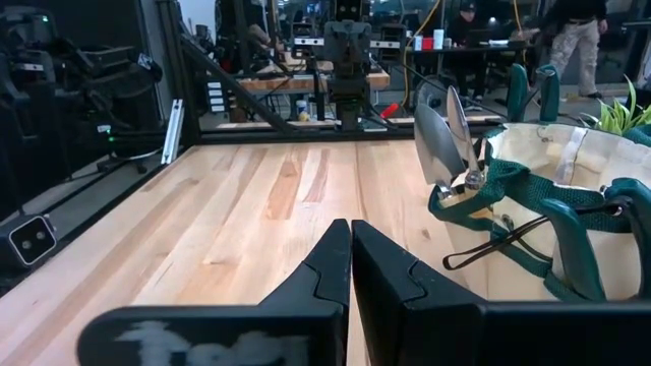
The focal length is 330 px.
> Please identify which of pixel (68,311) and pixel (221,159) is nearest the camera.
Pixel (68,311) is the nearer one.
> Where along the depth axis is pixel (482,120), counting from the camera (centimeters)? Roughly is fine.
Around 78 centimetres.
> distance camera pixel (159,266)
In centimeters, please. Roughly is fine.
Maybe 37 centimetres.
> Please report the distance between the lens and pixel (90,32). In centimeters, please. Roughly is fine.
Approximately 264 centimetres.
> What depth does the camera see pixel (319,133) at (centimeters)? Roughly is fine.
It's roughly 74 centimetres from the lens.
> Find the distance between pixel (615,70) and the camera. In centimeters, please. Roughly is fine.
It's about 417 centimetres away.
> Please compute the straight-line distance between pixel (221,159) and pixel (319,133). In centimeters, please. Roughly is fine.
Roughly 22 centimetres in a straight line.
